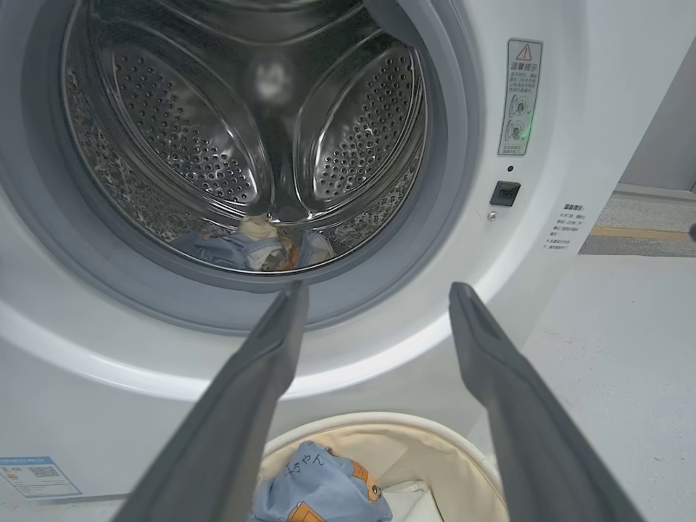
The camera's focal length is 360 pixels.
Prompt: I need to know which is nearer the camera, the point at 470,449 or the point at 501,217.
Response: the point at 501,217

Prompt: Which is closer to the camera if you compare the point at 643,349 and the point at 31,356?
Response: the point at 31,356

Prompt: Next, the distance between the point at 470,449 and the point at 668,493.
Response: 49.6 cm

